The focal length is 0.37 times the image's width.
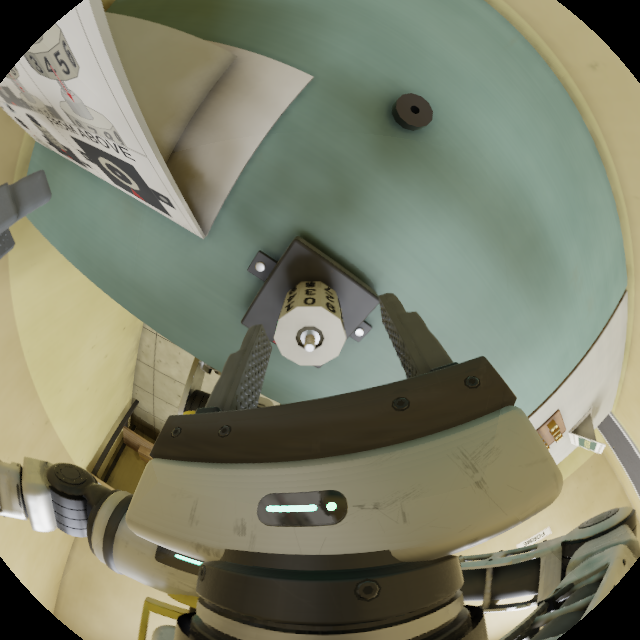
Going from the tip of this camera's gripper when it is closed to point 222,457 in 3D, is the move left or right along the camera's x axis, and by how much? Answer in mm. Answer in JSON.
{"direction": "left", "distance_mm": 28}

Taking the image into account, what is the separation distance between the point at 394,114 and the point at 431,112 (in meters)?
0.04

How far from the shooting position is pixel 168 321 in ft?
0.85

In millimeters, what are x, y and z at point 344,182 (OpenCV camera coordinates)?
(22, -125, 192)

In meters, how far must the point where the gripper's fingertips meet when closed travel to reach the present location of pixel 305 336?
0.03

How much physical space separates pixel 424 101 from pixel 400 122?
0.03m

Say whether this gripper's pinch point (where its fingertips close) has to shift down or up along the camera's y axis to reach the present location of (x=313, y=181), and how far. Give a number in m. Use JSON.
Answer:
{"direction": "up", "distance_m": 0.127}

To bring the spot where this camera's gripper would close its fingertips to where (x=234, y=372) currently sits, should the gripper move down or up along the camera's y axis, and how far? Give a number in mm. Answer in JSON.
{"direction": "down", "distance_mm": 24}

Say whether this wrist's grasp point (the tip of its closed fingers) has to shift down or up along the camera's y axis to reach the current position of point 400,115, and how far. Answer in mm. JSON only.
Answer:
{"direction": "up", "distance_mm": 177}

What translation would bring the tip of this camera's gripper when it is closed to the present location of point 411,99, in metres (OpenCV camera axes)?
(0.078, -0.194, -0.018)

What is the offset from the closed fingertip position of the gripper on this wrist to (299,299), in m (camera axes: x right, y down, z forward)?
(-0.017, -0.017, 0.024)

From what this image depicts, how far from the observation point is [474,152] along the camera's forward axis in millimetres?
168

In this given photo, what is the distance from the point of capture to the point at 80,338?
1.958ft

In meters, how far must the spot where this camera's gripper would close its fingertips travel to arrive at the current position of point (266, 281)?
0.09

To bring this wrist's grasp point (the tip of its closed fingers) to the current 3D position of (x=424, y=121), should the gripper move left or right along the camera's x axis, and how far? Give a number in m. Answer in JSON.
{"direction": "right", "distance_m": 0.090}

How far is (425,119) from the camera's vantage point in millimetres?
144

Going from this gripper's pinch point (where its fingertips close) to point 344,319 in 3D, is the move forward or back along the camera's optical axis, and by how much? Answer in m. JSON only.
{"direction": "forward", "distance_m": 0.079}

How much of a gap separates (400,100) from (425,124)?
0.03m

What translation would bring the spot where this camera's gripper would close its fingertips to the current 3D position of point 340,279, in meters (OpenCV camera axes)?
(0.017, -0.038, 0.060)

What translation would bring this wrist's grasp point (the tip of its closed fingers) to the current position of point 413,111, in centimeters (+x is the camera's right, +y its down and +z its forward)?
(8.4, -19.3, -0.4)
